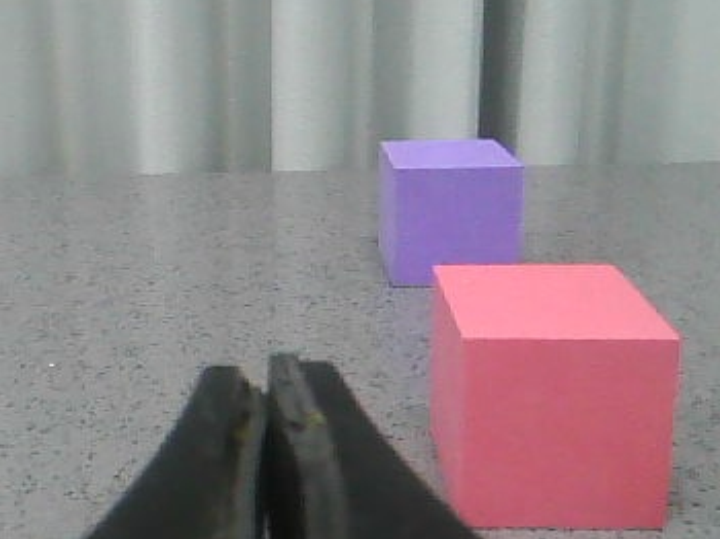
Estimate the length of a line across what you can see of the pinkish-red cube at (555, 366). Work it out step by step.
Real span ≈ 8.1 cm
Edges: (555, 266), (555, 525)
Span in the image = 525 - 266 = 259 px
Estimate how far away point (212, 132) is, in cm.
74.5
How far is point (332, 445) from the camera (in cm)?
9.5
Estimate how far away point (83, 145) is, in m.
0.75
